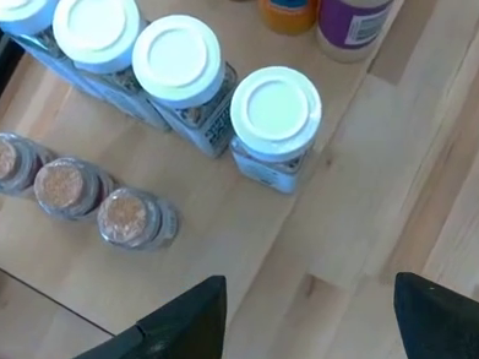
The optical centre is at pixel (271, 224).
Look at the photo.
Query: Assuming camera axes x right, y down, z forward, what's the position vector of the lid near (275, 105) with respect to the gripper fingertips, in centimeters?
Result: (-0.8, -7.6, 8.3)
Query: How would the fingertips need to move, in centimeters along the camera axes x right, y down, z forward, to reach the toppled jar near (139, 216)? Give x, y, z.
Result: (-9.0, -2.4, 13.1)
